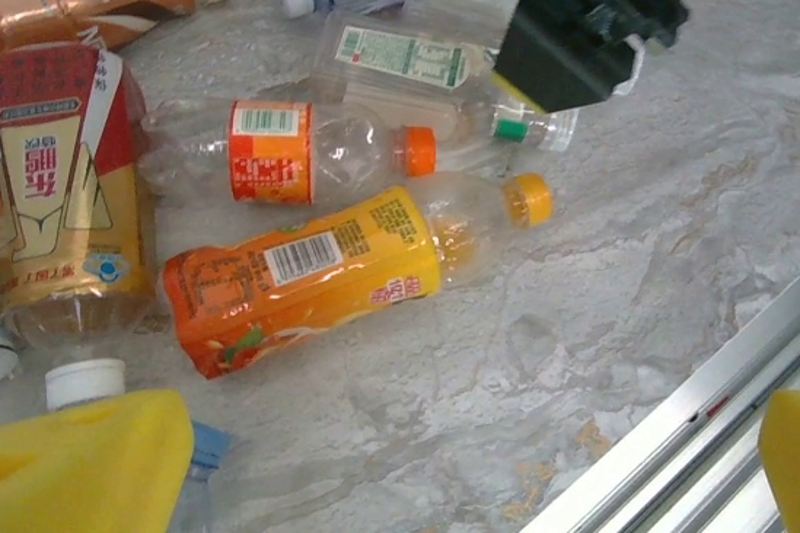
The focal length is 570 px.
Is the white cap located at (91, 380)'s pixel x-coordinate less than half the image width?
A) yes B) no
A) yes
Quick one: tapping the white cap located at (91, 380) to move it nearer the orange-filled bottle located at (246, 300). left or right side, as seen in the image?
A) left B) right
A) left
